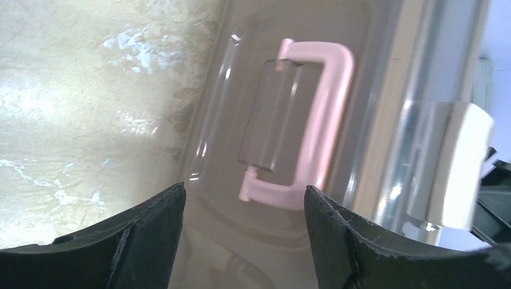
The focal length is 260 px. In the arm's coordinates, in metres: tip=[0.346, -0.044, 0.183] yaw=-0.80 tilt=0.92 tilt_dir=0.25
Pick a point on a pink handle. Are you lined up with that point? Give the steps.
Pink handle: pixel (279, 195)
Spot straight below the gripper: (166, 156)
Offset right in the picture ≈ 0.029 m
Offset up in the picture ≈ -0.010 m
Picture right, in the arm's axes = (cos(yaw), sin(yaw)) = (cos(-0.80), sin(-0.80)) = (0.697, -0.717)
Picture up, in the arm's axes = (-sin(yaw), cos(yaw)) = (0.717, 0.697)
Move = offset right × picture right + offset up × picture up = 0.029 × (0.697, -0.717) + (-0.010) × (0.717, 0.697) = (0.013, -0.028) m
New position = tip + move = (0.346, -0.044) + (0.013, -0.028) = (0.359, -0.072) m
Length of the move = √(0.013² + (-0.028)²) = 0.031 m
Lined up (within 0.02 m)? 0.031 ≥ 0.02, so no
